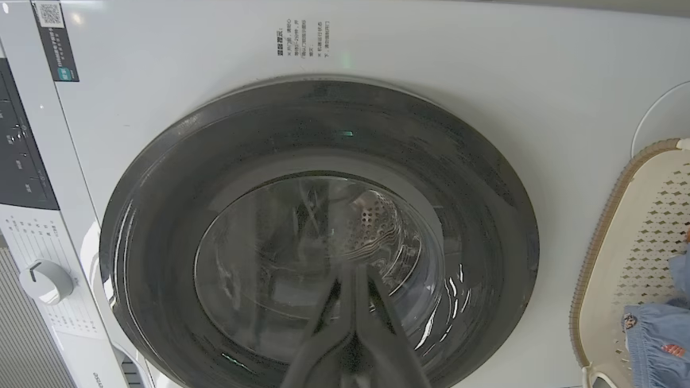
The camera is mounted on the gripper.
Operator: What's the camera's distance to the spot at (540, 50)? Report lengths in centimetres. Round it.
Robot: 35 centimetres
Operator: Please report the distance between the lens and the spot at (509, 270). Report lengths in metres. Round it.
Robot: 0.41 metres
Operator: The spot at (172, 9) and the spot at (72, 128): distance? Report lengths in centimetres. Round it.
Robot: 15 centimetres
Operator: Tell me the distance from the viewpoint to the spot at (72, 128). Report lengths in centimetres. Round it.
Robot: 36 centimetres
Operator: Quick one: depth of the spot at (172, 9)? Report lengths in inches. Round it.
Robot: 13 inches
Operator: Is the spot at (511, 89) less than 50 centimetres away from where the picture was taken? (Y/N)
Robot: Y
